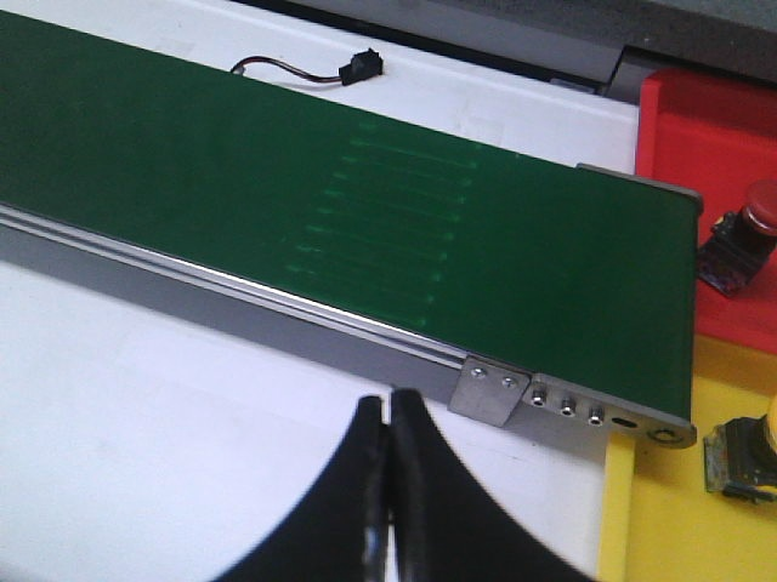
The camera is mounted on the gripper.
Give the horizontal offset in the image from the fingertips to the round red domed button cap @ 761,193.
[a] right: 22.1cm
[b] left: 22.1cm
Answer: [a] right: 22.1cm
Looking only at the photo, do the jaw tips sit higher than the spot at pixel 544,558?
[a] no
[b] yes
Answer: [b] yes
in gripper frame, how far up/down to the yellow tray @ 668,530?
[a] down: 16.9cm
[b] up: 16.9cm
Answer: [a] down: 16.9cm
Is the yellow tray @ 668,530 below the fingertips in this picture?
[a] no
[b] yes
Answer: [b] yes
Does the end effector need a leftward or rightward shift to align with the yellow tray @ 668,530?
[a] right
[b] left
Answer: [a] right
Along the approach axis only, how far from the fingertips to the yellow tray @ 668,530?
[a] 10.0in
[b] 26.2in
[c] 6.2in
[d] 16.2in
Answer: [c] 6.2in
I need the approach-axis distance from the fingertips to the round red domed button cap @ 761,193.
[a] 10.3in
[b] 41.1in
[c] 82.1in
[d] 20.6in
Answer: [a] 10.3in
